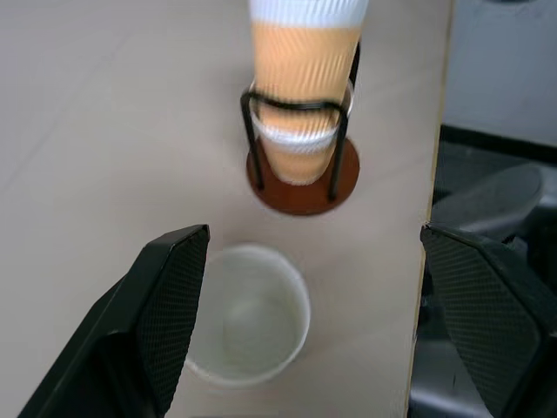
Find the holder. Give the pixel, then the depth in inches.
(305, 178), 11.7 inches

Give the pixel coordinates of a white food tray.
Not in the image

